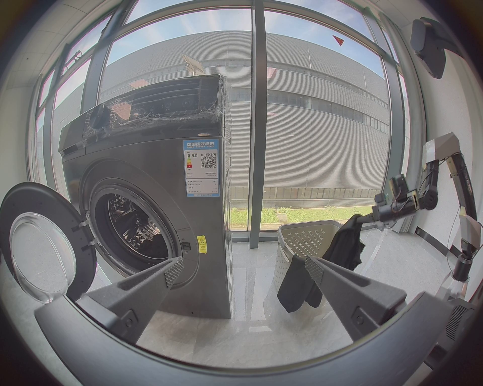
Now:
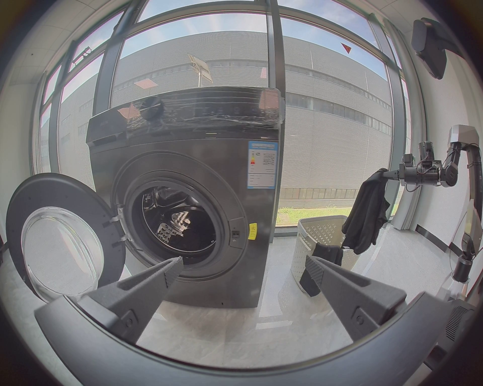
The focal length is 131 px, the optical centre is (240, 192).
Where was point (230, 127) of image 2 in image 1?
[162, 126]
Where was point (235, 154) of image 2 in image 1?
[171, 157]
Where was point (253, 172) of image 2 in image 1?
[191, 177]
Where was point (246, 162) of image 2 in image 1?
[183, 166]
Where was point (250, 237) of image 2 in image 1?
[200, 250]
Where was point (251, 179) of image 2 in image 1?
[189, 185]
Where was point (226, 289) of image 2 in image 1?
[192, 299]
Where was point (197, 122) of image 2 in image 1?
[132, 125]
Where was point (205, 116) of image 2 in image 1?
[139, 118]
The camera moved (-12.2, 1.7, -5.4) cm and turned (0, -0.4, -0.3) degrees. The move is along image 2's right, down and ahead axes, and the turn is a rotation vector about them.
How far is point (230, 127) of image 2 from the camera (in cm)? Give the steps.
Same point in image 1: (162, 126)
Lens distortion: too large to triangulate
Estimated depth ≈ 26.1 cm
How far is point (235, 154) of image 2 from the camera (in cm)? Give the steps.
Same point in image 1: (171, 157)
Lens distortion: too large to triangulate
Estimated depth ≈ 28.5 cm
